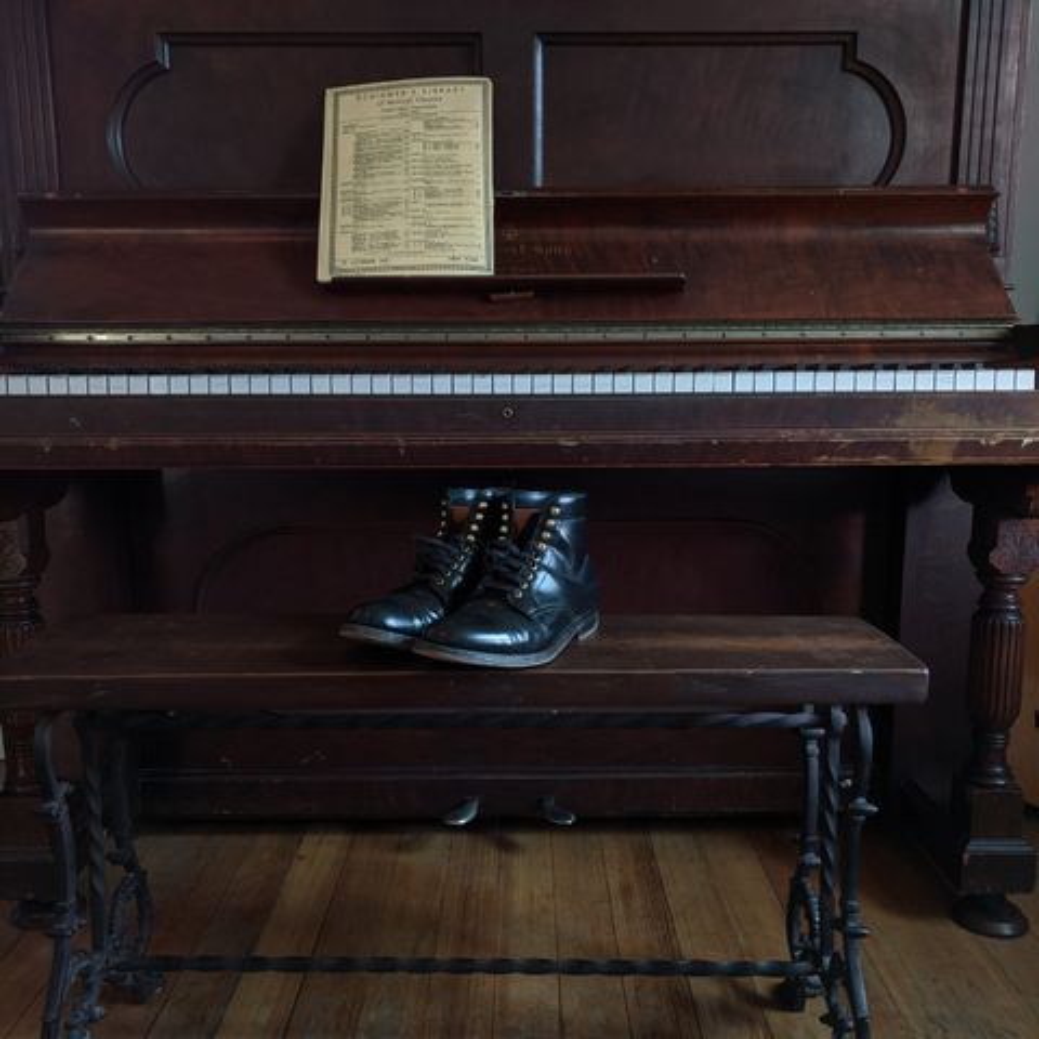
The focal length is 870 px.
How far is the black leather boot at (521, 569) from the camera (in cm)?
97.9
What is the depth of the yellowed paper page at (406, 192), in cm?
140.0
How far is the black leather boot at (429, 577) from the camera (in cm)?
102.0
